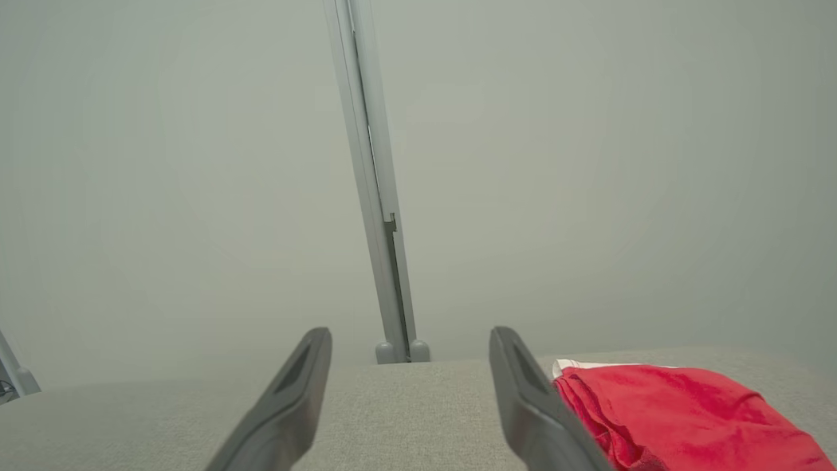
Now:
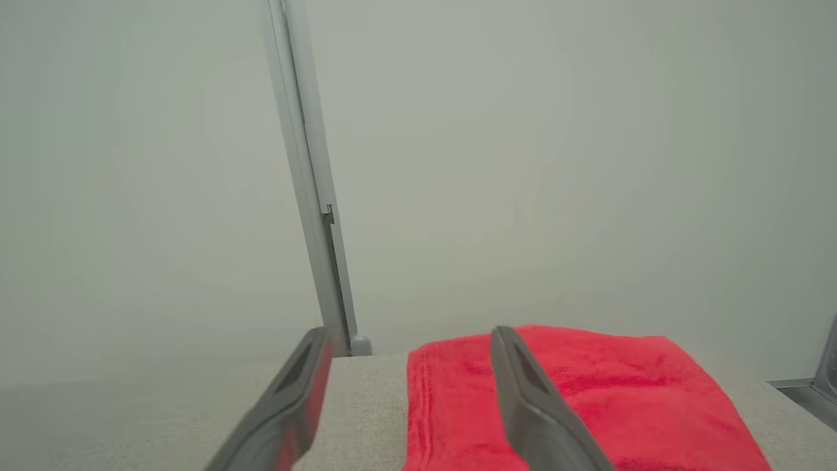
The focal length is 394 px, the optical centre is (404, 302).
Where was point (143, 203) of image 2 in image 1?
[218, 214]
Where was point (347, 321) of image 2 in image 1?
[406, 326]
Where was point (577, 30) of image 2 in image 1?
[648, 29]
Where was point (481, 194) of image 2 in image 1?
[545, 199]
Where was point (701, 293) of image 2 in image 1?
[783, 300]
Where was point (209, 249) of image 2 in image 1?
[277, 256]
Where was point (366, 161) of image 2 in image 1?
[429, 169]
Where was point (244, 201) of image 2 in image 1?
[311, 210]
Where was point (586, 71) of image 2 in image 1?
[658, 70]
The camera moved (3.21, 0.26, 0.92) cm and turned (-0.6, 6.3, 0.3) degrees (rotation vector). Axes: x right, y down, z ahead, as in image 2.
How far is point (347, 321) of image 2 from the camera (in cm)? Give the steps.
Same point in image 1: (406, 326)
Lens distortion: small
With the camera's turn undone = (406, 326) rotated by (0.6, -6.3, -0.3) degrees = (363, 322)
Disparity in x = 363 - 347 = 16 px
Pixels from centre = 363 - 404 = -41 px
Depth = (focal length * move right - pixels from centre * move ahead) / disparity = (394 * 3.21 - (-41) * 0.92) / 16 = (1264.74 - (-37.72)) / 16 = 1302.46 / 16 = 81.4 cm
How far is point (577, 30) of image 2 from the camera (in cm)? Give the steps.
Same point in image 1: (648, 29)
Lens distortion: too large to triangulate
Depth by eye ~ 58.5 cm
